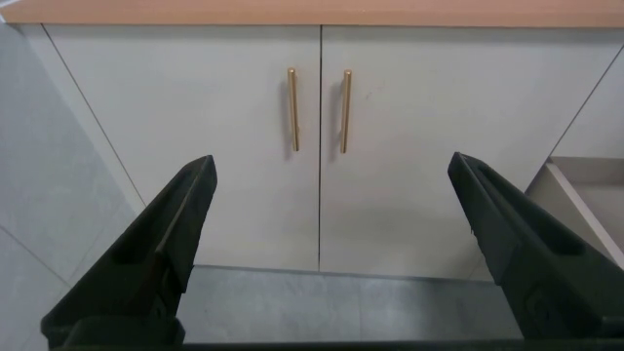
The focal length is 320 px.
1. Assess if the surface at x=287, y=188 is at a larger distance from the camera than the surface at x=328, y=278. Write 1 for yes and 0 for no.
0
2. Tell me the distance from the viewpoint to the surface at x=30, y=31. I need it in inches.
The depth is 17.4 inches.
3. The surface at x=114, y=142: less than 33 inches from camera? Write 1 for yes and 0 for no.
1
4. Find the distance between the surface at x=287, y=188 and the surface at x=114, y=142. I need it in inches.
Around 13.1 inches.
5. What's the camera's distance to the surface at x=92, y=229 (inches)?
Looks like 23.4 inches.
6. Distance between the surface at x=30, y=31 and the surface at x=92, y=229 please
I need it in inches.
The distance is about 13.6 inches.
7. distance from camera to the surface at x=269, y=174 (inches)?
Its depth is about 23.8 inches.
8. What depth does the camera see the surface at x=502, y=150 at (inches)?
Roughly 21.2 inches from the viewpoint.
